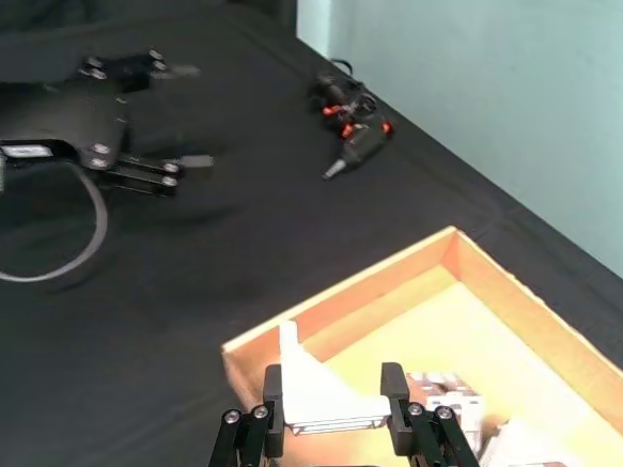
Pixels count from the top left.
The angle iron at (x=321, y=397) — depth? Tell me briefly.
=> Approximately 14.4 cm.
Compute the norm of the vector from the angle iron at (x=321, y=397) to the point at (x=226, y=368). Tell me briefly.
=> 13.6 cm
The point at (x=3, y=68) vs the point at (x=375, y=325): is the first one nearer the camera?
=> No
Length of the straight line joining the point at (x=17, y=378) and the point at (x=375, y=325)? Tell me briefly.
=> Somewhere around 24.0 cm.
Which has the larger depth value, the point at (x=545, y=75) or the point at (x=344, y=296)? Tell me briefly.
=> The more distant is the point at (x=545, y=75).
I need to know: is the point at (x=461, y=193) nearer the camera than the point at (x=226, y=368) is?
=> No
